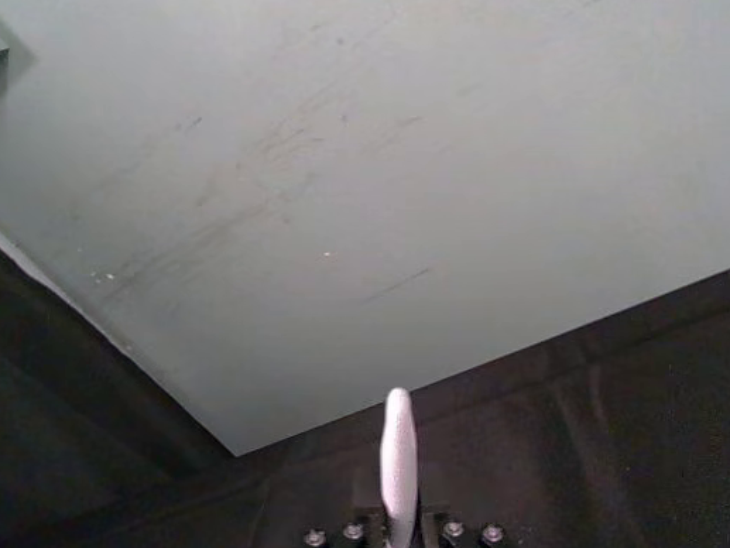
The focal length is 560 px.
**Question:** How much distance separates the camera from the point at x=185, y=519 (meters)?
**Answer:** 0.520

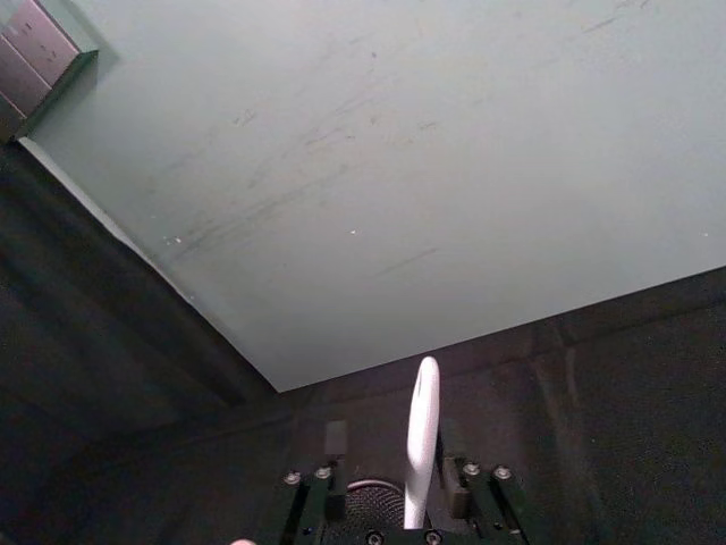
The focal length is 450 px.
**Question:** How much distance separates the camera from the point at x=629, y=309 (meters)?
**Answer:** 0.352

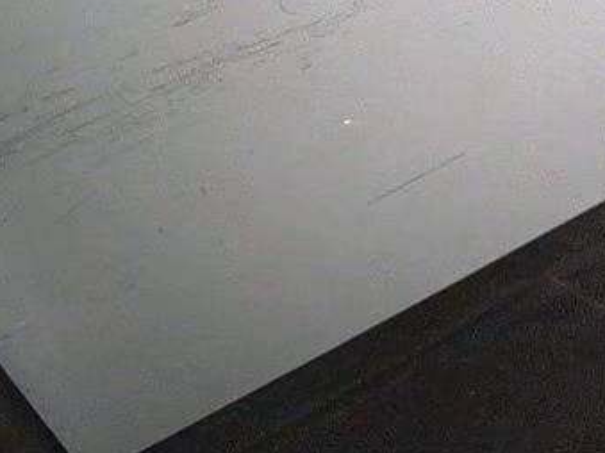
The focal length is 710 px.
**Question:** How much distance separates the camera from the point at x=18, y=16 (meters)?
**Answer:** 0.614

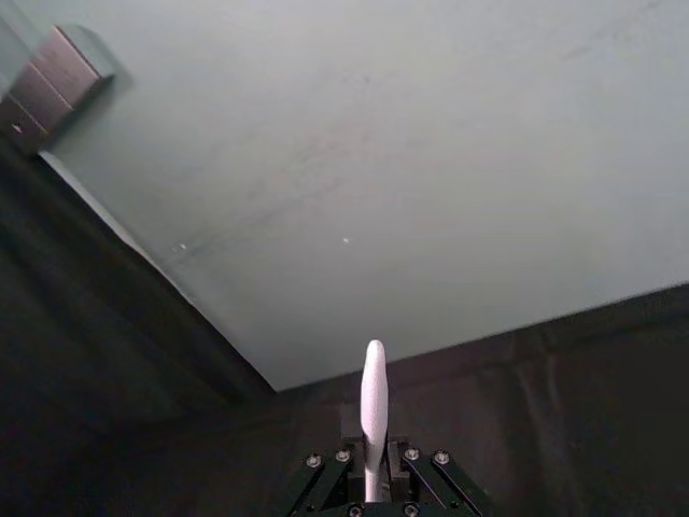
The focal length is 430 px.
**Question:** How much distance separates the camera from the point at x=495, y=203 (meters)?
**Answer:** 0.659

